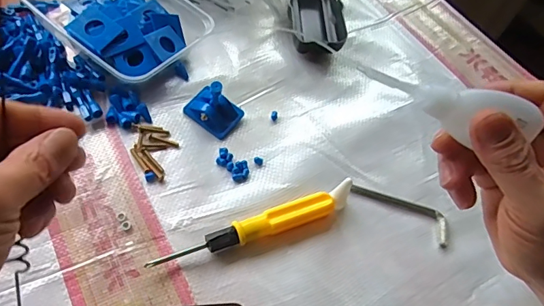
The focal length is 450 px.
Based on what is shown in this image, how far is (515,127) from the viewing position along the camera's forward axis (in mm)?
250

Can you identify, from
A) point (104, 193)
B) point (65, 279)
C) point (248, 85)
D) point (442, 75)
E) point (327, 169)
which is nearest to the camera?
point (65, 279)

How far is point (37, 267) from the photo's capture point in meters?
0.288

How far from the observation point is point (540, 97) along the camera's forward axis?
0.265 metres

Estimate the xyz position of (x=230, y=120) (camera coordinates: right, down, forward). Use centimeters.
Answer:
(-3.7, -2.7, 38.1)

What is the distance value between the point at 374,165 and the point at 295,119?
0.077m

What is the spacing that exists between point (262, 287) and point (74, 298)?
0.126 metres

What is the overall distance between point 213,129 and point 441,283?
20.6 cm

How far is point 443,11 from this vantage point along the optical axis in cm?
52.9

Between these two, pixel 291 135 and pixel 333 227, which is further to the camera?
pixel 291 135

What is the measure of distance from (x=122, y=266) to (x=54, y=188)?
0.107 m

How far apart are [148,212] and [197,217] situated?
0.037 meters

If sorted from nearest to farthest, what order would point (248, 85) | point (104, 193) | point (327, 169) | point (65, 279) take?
point (65, 279) → point (104, 193) → point (327, 169) → point (248, 85)

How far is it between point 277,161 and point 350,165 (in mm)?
61

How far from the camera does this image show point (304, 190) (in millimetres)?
358

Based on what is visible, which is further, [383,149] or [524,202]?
[383,149]

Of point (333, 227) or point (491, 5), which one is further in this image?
point (491, 5)

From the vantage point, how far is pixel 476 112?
0.249 m

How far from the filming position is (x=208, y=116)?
373 millimetres

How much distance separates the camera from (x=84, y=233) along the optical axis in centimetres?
30.9

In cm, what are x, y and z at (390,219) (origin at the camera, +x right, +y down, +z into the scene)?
(8.8, 5.0, 36.3)

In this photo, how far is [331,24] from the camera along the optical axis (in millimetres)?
470

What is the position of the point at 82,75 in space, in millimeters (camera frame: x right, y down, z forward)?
(-168, -69, 376)
